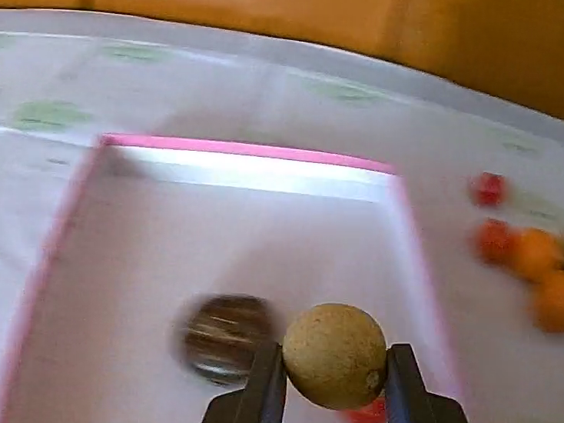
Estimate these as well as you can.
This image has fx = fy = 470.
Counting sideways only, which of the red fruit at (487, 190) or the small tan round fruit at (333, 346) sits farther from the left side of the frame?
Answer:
The red fruit.
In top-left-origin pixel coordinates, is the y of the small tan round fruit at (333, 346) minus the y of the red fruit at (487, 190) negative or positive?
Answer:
Positive.
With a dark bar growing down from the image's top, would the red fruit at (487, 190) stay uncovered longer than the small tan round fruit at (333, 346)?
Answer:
No.
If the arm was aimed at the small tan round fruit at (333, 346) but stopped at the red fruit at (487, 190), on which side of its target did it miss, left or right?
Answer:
Right.
